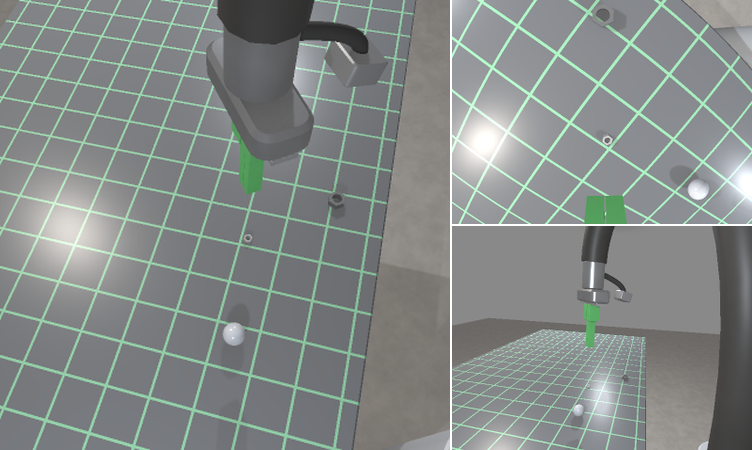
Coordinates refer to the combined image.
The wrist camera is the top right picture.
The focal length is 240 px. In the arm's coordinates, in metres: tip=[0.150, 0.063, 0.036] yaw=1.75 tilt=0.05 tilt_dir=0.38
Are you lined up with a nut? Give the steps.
Nut: at (608, 141)
Going straight down, the gripper lands at: (602, 134)
Offset right in the picture ≈ 0.006 m
Offset up in the picture ≈ -0.008 m
Picture right, in the arm's axes = (cos(yaw), sin(yaw)) = (cos(1.75), sin(1.75)) = (-0.178, 0.984)
Picture up, in the arm's axes = (-sin(yaw), cos(yaw)) = (-0.984, -0.178)
Move = offset right × picture right + offset up × picture up = 0.006 × (-0.178, 0.984) + (-0.008) × (-0.984, -0.178) = (0.007, 0.007) m
New position = tip + move = (0.150, 0.063) + (0.007, 0.007) = (0.157, 0.070) m
Length of the move = √(0.007² + 0.007²) = 0.010 m
Lined up (within 0.02 m)? 0.010 < 0.02, so yes
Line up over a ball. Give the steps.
Ball: at (698, 188)
Going straight down, the gripper lands at: (602, 134)
Offset right in the picture ≈ 0.107 m
Offset up in the picture ≈ -0.061 m
Picture right, in the arm's axes = (cos(yaw), sin(yaw)) = (cos(1.75), sin(1.75)) = (-0.178, 0.984)
Picture up, in the arm's axes = (-sin(yaw), cos(yaw)) = (-0.984, -0.178)
Move = offset right × picture right + offset up × picture up = 0.107 × (-0.178, 0.984) + (-0.061) × (-0.984, -0.178) = (0.041, 0.116) m
New position = tip + move = (0.150, 0.063) + (0.041, 0.116) = (0.191, 0.179) m
Length of the move = √(0.041² + 0.116²) = 0.123 m
Lined up before the move (within 0.02 m)? 0.123 ≥ 0.02, so no
